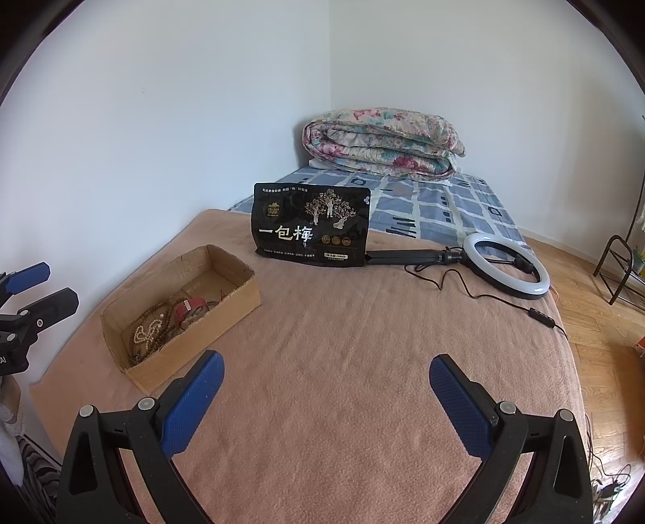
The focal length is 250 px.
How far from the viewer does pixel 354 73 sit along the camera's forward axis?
3.724 ft

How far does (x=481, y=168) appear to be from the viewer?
122.1 centimetres

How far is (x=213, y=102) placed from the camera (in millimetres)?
570

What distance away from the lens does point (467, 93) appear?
0.97 meters

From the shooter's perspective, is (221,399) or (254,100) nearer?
(221,399)

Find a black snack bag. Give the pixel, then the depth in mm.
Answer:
(313, 221), 479 mm

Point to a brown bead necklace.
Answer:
[141, 346]

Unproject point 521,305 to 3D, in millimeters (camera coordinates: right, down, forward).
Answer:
(404, 53, 388)

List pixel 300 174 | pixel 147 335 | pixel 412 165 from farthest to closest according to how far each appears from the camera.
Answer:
pixel 300 174
pixel 412 165
pixel 147 335

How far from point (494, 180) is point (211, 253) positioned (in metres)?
1.63

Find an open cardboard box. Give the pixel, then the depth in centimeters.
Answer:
[226,322], 35.6 centimeters

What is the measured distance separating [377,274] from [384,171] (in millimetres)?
784

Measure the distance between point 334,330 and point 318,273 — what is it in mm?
145

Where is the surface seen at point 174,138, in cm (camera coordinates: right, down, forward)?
(-40.7, -38.4, 50.5)

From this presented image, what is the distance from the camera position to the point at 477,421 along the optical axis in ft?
0.20

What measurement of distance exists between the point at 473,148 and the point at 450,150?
1.777 feet

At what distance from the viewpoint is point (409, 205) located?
794mm

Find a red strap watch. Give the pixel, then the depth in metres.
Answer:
(188, 308), 0.319 metres

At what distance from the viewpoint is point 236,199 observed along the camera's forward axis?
82.6 centimetres

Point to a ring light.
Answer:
(506, 266)

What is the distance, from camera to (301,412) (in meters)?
0.27

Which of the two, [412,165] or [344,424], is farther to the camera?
[412,165]
